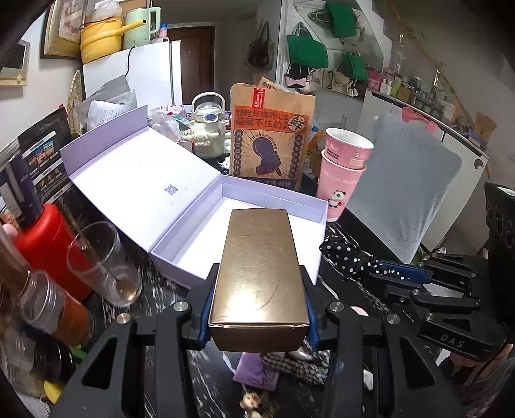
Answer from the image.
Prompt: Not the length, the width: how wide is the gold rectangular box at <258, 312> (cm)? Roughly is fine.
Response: 4 cm.

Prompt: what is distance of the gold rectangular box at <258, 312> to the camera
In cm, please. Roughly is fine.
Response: 8 cm.

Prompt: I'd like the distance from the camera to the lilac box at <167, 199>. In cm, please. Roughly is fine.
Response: 30 cm.

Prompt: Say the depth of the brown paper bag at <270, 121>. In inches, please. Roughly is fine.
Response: 13 in.

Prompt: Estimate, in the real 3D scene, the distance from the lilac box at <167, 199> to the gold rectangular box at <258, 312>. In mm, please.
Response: 277 mm.

